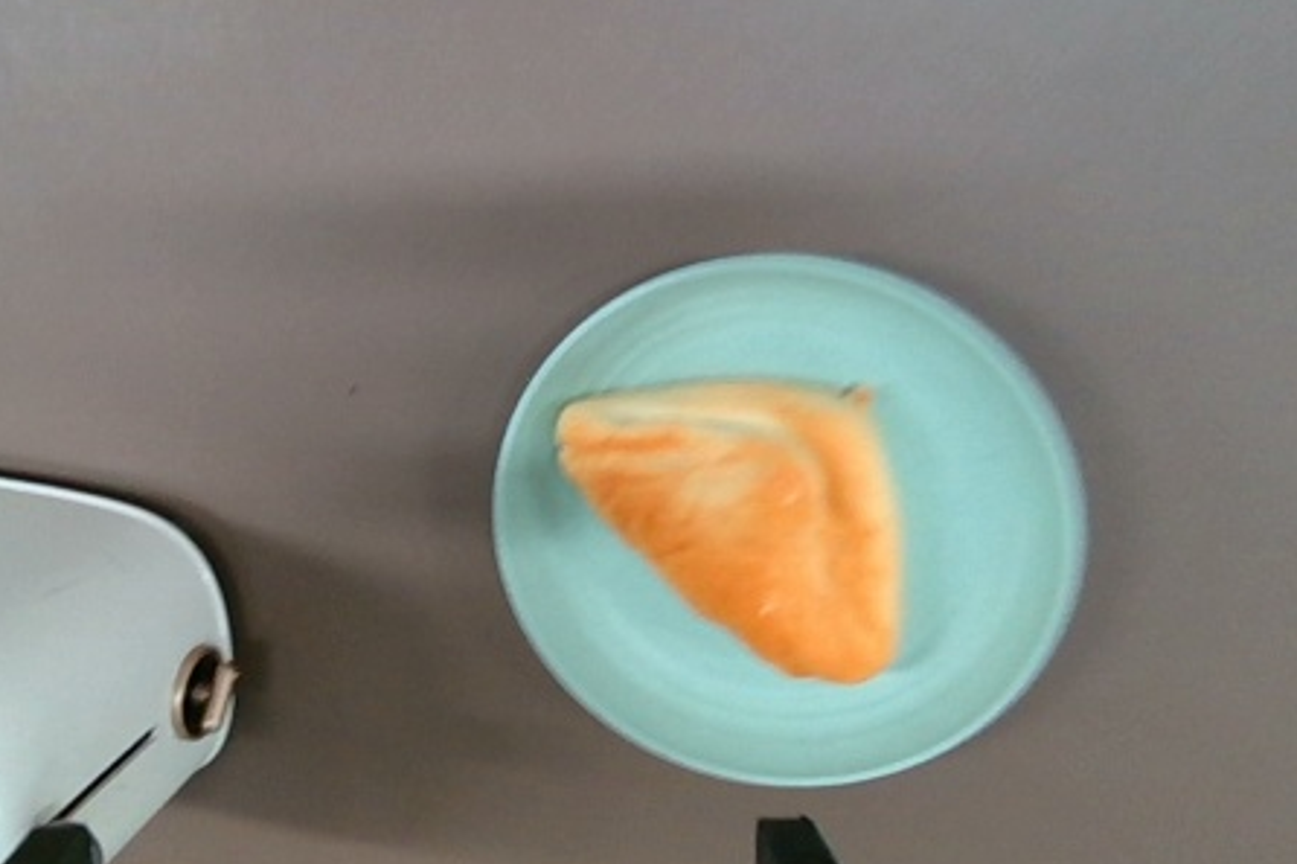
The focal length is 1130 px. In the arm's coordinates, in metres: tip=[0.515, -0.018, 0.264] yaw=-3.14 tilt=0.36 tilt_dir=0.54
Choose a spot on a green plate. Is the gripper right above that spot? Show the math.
Green plate: at (990, 484)
Where the gripper would land: (711, 358)
Gap right in the picture ≈ 0.095 m
Gap up in the picture ≈ -0.037 m
Picture right, in the arm's axes = (cos(yaw), sin(yaw)) = (cos(-3.14), sin(-3.14)) = (-1.000, -0.002)
Picture up, in the arm's axes = (-sin(yaw), cos(yaw)) = (0.002, -1.000)
Move = gap right × picture right + gap up × picture up = 0.095 × (-1.000, -0.002) + (-0.037) × (0.002, -1.000) = (-0.095, 0.037) m
Goal = tip + move = (0.515, -0.018) + (-0.095, 0.037) = (0.420, 0.019) m
Length of the move = √((-0.095)² + 0.037²) = 0.102 m
Lined up (within 0.02 m)? 0.102 ≥ 0.02, so no
